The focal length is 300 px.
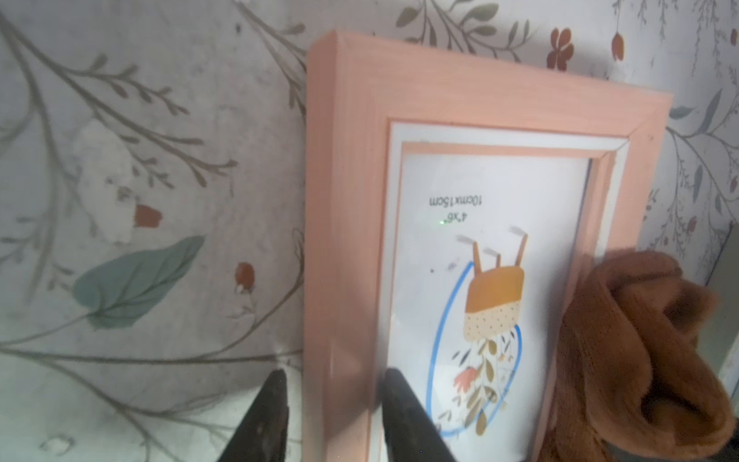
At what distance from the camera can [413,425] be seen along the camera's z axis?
7.3cm

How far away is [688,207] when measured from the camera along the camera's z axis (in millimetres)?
197

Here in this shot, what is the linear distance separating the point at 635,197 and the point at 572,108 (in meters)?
0.063

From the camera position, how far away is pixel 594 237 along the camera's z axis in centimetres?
13.8

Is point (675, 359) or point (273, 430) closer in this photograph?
point (273, 430)

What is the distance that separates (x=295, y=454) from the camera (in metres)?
0.066

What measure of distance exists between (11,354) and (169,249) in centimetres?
4.0

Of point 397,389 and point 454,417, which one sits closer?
point 397,389

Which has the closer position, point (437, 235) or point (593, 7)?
point (437, 235)

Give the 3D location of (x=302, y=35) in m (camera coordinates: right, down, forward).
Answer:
(-0.018, -0.049, 0.077)

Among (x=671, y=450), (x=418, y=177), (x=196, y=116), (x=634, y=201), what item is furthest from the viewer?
(x=634, y=201)

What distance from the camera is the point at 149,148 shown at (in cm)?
6.8

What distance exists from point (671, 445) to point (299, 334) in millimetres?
128

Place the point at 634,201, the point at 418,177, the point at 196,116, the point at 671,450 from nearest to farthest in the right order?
the point at 196,116 < the point at 418,177 < the point at 671,450 < the point at 634,201

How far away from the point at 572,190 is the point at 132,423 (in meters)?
0.166

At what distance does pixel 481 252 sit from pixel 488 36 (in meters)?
0.070

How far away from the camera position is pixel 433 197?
0.097 metres

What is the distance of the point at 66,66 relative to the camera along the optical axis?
0.057 meters

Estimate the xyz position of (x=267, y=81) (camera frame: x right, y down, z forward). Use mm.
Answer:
(-27, -37, 76)

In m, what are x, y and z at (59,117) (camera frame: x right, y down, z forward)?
(-0.067, -0.023, 0.059)

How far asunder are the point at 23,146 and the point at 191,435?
3.22 inches

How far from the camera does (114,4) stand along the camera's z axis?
0.059 metres

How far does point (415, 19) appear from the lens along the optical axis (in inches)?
3.57
